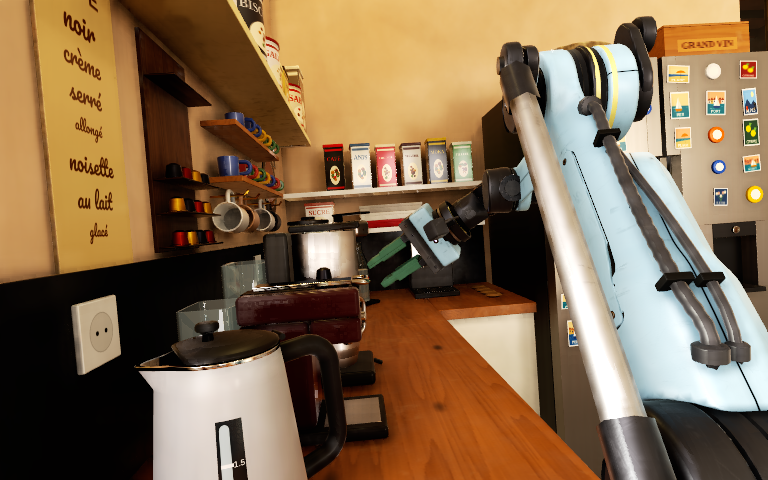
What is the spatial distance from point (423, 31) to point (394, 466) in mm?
2149

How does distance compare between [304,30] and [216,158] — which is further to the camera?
[304,30]

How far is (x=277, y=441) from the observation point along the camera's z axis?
0.432 metres

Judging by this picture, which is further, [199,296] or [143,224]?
[199,296]

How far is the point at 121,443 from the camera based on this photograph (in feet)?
1.982

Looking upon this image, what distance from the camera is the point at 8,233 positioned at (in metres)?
0.452

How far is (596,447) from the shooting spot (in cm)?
154.6

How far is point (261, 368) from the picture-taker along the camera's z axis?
43.1 cm

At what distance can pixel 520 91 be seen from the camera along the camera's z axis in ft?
0.805

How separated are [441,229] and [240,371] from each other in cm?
31.1

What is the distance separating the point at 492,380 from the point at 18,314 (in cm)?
76.9

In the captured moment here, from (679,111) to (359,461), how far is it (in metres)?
1.582

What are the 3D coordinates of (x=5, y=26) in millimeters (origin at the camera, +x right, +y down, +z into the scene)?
(-402, -227, 468)

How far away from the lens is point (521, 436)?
658mm

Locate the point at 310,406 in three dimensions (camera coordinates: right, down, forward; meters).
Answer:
(-0.114, 0.257, 0.682)

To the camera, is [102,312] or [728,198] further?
[728,198]

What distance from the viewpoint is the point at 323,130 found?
7.319 feet

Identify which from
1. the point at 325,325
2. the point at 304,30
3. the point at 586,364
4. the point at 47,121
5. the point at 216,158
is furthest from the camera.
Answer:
the point at 304,30

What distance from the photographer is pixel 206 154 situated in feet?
3.551

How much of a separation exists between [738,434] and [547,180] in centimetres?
12.0

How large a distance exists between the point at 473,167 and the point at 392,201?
0.456 metres

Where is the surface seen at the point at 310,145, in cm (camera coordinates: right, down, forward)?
(-33.5, -43.0, 201.0)

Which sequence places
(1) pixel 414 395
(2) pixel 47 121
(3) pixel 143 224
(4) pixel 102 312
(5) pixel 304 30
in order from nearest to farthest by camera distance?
(2) pixel 47 121
(4) pixel 102 312
(3) pixel 143 224
(1) pixel 414 395
(5) pixel 304 30
